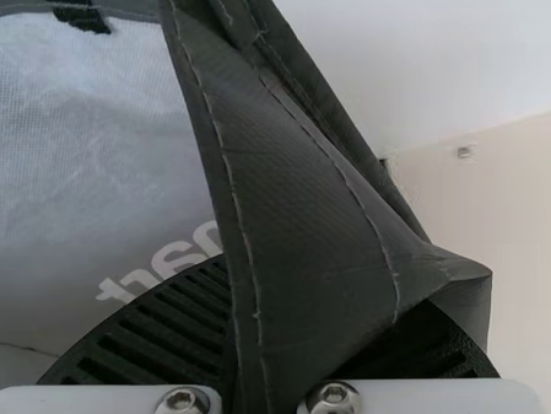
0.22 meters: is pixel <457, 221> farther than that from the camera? yes
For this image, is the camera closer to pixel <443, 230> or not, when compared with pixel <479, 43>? no
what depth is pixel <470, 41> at 0.381 meters
